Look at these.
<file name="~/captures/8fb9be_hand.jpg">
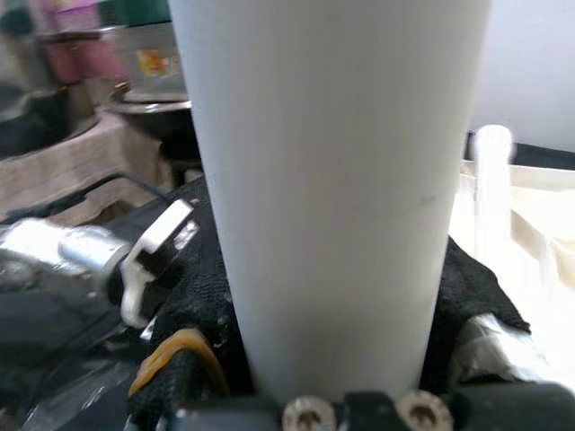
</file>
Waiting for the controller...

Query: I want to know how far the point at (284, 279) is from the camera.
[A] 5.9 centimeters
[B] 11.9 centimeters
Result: [A]
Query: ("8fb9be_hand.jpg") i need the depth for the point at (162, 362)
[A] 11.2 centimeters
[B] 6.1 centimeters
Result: [B]
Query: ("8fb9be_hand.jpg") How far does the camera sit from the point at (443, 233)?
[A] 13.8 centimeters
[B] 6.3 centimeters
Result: [B]
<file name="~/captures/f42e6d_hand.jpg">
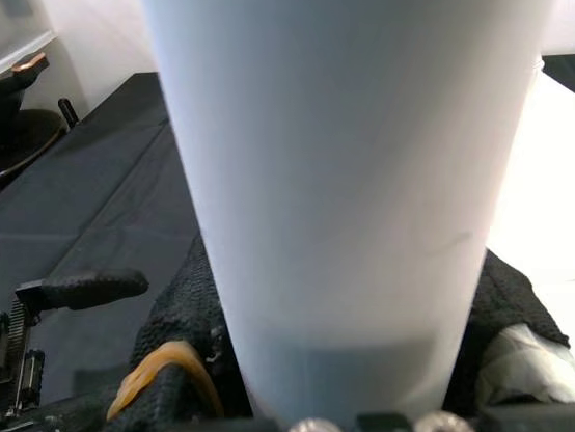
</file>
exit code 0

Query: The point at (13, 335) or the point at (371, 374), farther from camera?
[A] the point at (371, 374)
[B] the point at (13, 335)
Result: [B]
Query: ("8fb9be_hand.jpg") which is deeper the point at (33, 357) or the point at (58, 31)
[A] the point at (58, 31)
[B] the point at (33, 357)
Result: [A]
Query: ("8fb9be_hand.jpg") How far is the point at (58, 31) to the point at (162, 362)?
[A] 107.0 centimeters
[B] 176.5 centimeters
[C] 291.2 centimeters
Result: [A]
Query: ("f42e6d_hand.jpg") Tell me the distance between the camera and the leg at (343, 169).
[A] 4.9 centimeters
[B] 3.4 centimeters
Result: [A]
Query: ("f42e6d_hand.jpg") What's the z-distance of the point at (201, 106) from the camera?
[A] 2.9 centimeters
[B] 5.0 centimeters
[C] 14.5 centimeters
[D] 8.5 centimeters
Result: [B]
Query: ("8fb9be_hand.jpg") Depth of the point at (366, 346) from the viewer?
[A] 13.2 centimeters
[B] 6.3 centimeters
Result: [B]
